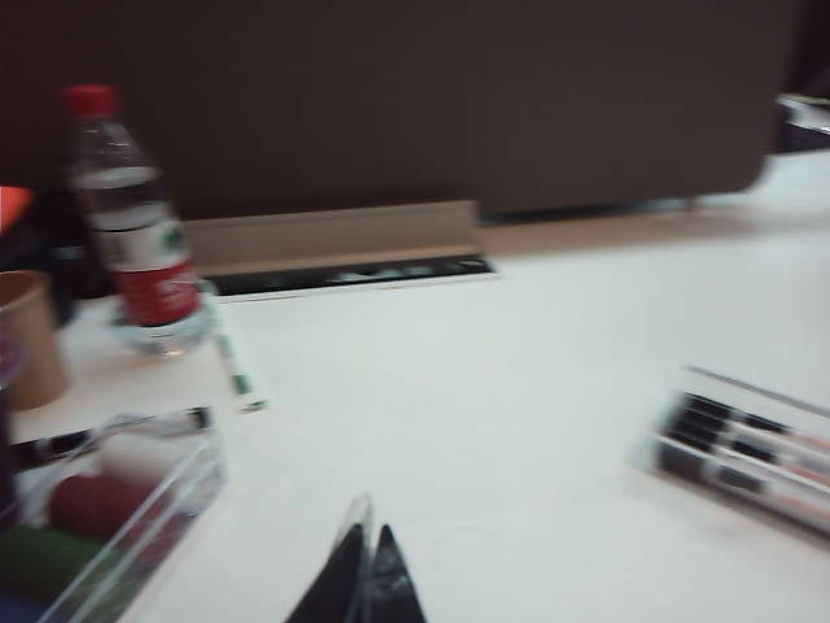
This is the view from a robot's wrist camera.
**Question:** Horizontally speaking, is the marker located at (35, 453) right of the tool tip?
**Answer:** No

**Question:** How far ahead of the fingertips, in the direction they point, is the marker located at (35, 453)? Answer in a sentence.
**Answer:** Along where the gripper points, the separation between its tips and the marker located at (35, 453) is 24.3 centimetres.

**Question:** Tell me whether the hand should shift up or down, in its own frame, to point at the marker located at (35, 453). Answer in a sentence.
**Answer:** To aim directly at the marker located at (35, 453), the end effector must shift, in its own frame, down.

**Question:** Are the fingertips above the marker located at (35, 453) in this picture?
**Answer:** No.

